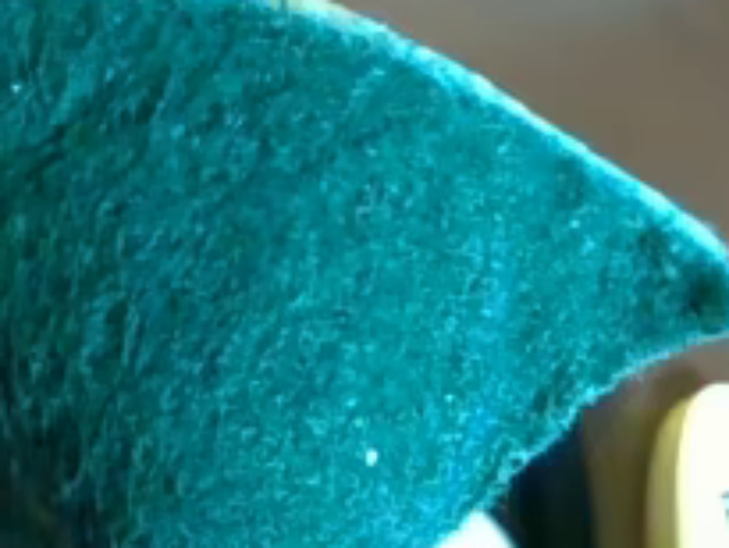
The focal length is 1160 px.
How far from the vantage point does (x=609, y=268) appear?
3.88 inches

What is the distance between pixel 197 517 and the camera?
0.285 feet

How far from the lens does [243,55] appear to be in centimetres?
9.3

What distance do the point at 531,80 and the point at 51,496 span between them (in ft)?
1.819

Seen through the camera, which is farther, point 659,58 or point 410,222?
point 659,58

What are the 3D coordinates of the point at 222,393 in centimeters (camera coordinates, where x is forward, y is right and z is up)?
(8.9, -1.1, -0.9)

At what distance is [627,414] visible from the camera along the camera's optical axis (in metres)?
0.644

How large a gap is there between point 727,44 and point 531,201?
2.894ft

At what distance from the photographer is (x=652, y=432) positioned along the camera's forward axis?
66.9cm

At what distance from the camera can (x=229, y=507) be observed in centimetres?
8.8

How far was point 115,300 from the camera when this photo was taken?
0.293 feet

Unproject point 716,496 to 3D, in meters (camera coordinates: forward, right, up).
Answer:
(0.682, 0.195, -0.126)

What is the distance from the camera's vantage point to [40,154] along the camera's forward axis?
91mm

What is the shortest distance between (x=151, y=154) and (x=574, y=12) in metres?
0.621

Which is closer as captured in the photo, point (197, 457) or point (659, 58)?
point (197, 457)

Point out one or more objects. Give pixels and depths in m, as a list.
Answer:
- sponge [225,346]: 0.089 m

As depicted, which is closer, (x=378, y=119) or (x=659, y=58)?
(x=378, y=119)

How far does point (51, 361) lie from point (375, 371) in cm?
2.6
